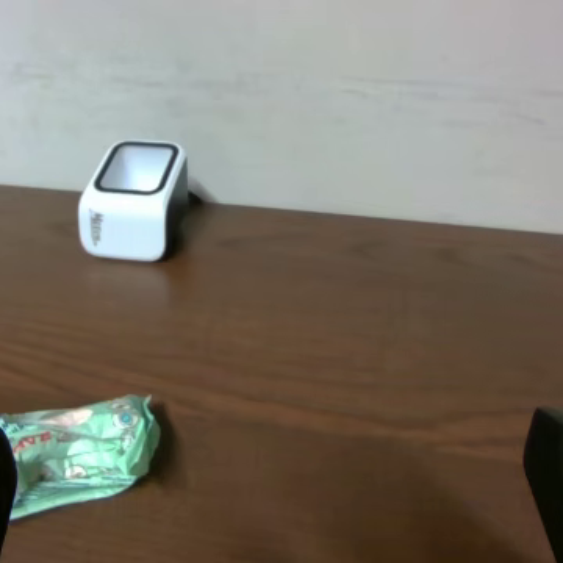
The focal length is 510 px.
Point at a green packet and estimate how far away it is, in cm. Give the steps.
Position in the image: (83, 448)
Opposite edges: (58, 410), (80, 500)
Span in pixels = sqrt((80 - 58)^2 + (500 - 410)^2) = 93 px
True span: about 4.9 cm
Distance = focal length * true span / span in pixels = 510 * 4.9 / 93 = 26.9 cm
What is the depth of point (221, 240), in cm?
55.1
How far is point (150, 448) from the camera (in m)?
0.273
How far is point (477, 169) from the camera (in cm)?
56.4
